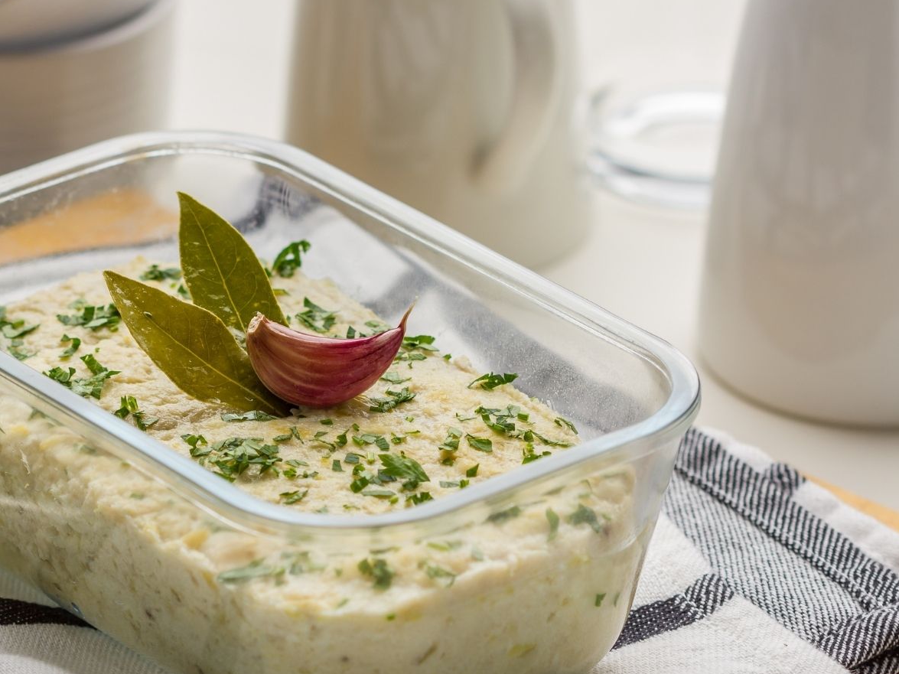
The garlic clove has a depth from the camera of 497 mm.
